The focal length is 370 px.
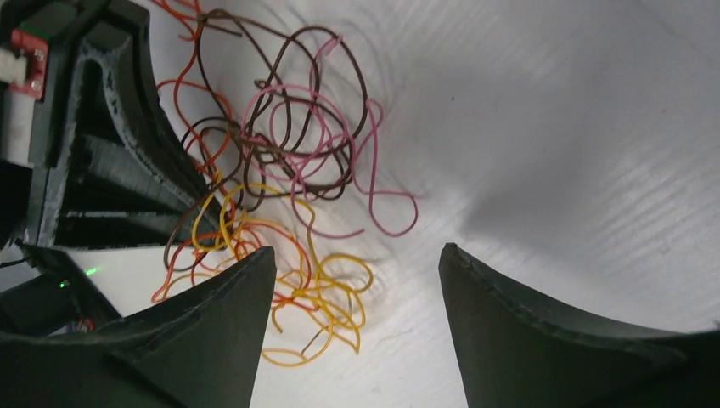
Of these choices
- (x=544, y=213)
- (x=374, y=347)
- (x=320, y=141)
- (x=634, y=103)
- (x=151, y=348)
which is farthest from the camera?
(x=374, y=347)

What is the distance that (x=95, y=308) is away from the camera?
399 mm

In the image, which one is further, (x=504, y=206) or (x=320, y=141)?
(x=320, y=141)

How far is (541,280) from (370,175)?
86mm

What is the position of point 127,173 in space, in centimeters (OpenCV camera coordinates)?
(-9.8, -1.3, 15.6)

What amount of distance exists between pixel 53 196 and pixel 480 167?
0.17m

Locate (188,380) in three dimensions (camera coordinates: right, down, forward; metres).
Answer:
(-0.034, 0.035, 0.072)

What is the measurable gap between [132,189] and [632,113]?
196mm

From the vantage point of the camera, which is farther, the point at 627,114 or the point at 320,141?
the point at 320,141

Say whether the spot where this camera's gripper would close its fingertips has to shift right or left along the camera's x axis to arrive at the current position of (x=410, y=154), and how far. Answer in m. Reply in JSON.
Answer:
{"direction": "right", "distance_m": 0.024}

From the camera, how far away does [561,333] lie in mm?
61

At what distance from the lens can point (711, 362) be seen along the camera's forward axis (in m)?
0.04

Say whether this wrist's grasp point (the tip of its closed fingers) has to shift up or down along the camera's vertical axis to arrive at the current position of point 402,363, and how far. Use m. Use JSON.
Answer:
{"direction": "down", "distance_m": 0.072}

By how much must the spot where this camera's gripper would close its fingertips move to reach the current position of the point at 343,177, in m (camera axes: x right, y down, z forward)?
(-0.005, -0.031, 0.027)

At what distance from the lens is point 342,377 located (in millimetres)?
236

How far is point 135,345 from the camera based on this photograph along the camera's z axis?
2.20 inches

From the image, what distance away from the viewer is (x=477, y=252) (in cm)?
15.9

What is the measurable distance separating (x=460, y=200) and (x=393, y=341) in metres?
0.09

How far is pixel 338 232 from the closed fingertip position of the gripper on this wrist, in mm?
43

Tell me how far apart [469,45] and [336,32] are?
56 mm

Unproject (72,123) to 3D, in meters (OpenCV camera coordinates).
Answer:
(-0.097, -0.028, 0.125)

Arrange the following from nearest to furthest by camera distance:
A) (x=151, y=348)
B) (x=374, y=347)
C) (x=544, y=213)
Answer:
(x=151, y=348)
(x=544, y=213)
(x=374, y=347)

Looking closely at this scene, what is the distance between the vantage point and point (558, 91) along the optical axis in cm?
12.4

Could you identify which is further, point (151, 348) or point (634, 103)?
point (634, 103)

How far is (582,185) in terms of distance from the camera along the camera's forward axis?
0.427ft

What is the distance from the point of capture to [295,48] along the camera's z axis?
0.540ft
